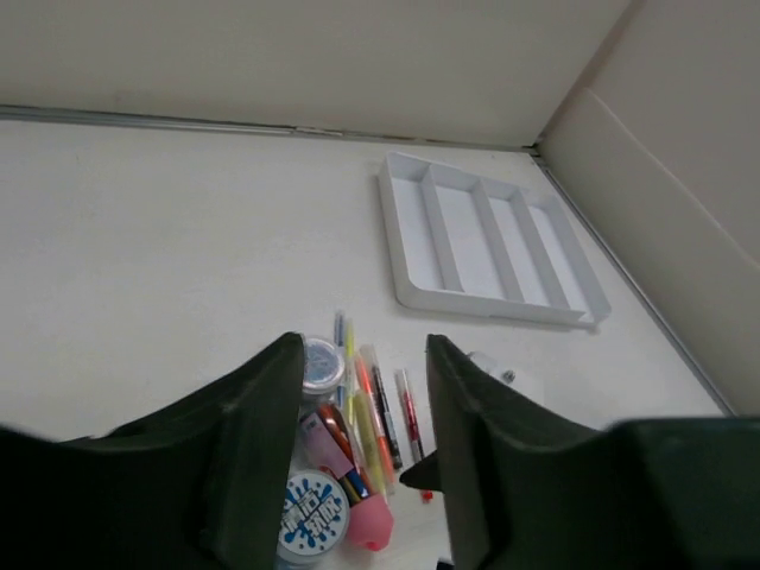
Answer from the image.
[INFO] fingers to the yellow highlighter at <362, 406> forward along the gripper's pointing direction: 12.9 cm
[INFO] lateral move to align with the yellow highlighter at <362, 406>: 1.5 cm to the left
